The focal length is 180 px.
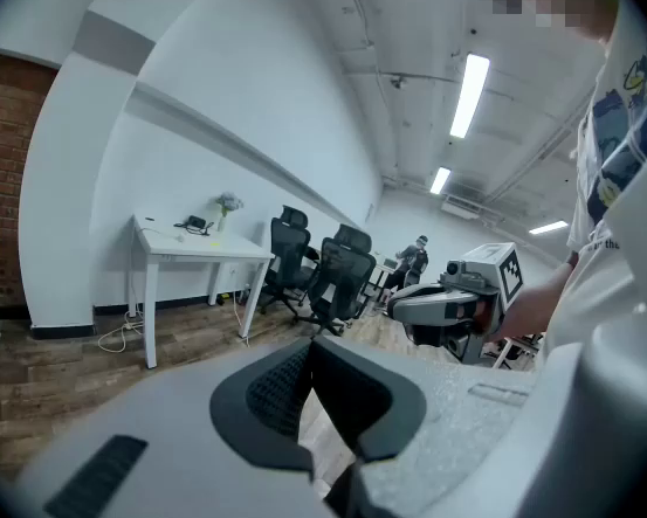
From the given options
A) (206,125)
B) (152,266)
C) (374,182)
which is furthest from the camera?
(374,182)

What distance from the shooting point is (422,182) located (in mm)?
4516

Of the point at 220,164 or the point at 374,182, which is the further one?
the point at 374,182

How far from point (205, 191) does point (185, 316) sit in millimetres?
1088

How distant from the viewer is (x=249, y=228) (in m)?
1.735

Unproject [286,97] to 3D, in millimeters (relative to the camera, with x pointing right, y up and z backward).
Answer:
(-329, 1476, -1223)

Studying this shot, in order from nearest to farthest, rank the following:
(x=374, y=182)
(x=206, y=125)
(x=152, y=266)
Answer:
(x=152, y=266) → (x=206, y=125) → (x=374, y=182)

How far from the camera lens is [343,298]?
1584mm

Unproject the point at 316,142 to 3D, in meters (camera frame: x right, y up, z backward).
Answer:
(-0.073, 1.410, -1.867)

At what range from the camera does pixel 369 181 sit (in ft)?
13.236

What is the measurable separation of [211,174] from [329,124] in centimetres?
166.3

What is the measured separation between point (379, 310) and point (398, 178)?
147.02 inches

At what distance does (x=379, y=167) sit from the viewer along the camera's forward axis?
439.8 cm

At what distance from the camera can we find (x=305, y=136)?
1.682 meters

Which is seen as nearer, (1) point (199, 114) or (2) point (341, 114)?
(1) point (199, 114)

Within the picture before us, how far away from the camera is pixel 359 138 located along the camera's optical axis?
2786mm

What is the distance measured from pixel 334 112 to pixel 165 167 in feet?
6.845

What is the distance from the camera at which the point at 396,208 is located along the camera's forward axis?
523.9 cm

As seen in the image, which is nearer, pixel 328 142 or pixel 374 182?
pixel 328 142

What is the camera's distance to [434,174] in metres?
3.836

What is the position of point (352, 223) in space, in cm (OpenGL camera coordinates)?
(70.6, 83.8, -415.0)

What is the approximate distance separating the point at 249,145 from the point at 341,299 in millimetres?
1546

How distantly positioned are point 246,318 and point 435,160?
15.281ft
